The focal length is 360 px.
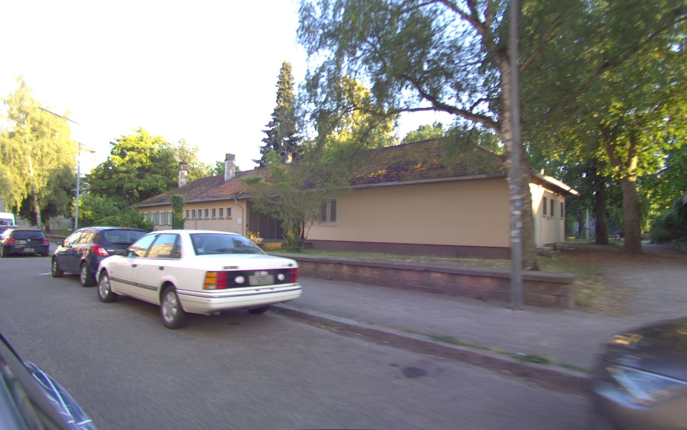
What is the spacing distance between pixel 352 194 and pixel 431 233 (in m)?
3.91

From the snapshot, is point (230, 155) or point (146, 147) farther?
point (146, 147)

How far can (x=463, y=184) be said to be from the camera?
14.8 metres

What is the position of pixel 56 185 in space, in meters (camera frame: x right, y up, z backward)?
(-30.23, 2.99, -38.29)

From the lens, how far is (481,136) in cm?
1048

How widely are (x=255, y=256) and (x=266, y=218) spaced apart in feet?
70.1

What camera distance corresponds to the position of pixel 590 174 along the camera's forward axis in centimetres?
2279

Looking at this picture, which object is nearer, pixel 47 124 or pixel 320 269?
pixel 320 269

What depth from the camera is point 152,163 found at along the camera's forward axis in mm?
44703

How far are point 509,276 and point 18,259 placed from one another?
65.9 feet

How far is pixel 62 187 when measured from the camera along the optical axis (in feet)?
131

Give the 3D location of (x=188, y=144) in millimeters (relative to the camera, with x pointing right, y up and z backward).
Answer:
(-26490, 11986, -63225)

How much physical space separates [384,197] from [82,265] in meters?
12.2

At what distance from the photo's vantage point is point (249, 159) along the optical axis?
142 ft

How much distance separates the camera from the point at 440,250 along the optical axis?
50.6ft

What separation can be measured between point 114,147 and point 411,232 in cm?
4051

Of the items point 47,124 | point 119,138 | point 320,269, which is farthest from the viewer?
point 119,138

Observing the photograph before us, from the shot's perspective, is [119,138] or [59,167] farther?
[119,138]

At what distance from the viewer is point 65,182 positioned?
40.7m

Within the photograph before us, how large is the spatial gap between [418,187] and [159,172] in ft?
122

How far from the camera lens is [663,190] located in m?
40.4

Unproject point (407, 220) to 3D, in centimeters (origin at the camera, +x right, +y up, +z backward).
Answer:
(320, -32, -1644)

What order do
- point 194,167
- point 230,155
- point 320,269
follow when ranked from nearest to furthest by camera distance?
point 320,269 → point 230,155 → point 194,167
